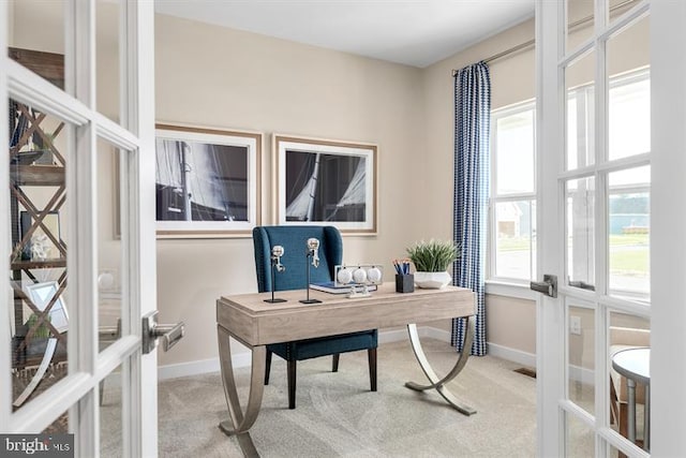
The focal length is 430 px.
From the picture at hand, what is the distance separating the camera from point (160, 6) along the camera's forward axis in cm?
315

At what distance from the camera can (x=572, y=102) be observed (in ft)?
4.05

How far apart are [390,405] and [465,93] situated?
2.69m

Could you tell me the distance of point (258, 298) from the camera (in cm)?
234

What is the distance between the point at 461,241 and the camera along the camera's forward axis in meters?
3.85

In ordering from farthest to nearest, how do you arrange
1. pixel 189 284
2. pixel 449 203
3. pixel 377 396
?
pixel 449 203
pixel 189 284
pixel 377 396

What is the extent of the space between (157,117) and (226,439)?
2315mm

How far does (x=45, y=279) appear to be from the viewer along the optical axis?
0.53m

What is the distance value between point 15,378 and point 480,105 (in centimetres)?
380

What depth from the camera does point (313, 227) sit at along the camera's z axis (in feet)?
10.5

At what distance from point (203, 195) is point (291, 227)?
836mm

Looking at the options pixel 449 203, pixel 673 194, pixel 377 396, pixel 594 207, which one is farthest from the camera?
pixel 449 203

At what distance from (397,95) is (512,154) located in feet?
4.37

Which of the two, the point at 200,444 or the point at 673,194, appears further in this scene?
the point at 200,444

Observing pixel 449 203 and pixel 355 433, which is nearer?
pixel 355 433

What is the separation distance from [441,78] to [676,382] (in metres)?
3.93

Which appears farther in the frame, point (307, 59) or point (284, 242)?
point (307, 59)

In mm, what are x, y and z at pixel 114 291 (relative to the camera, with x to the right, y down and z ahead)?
(-387, 105, 726)

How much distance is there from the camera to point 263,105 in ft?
12.0

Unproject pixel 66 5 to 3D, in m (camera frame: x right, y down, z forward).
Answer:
(-0.36, -0.29, 0.57)

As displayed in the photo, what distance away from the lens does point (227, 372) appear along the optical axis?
238cm

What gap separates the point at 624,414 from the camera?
3.31 feet

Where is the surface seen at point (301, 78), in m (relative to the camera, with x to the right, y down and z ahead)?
(-0.37, -1.34, 3.83)
